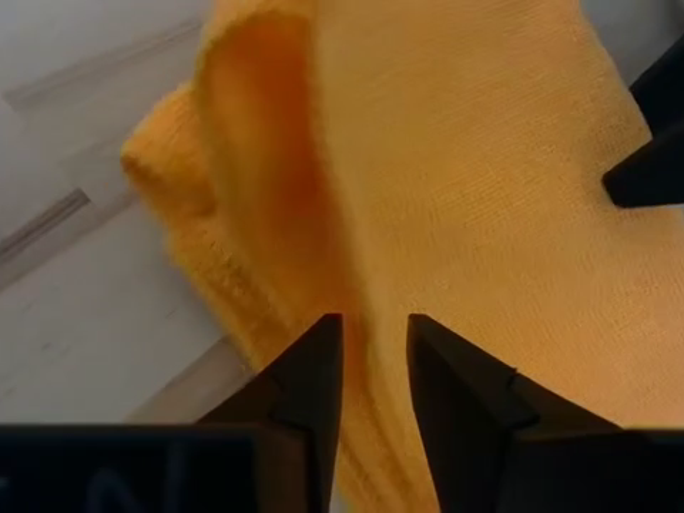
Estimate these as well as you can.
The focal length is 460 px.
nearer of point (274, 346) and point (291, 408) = point (291, 408)
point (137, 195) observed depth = 12.2 centimetres
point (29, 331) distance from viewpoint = 11.1 centimetres
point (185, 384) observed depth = 12.2 centimetres
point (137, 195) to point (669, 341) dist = 18.3 centimetres
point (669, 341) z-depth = 16.4 centimetres
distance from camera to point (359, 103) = 13.6 centimetres
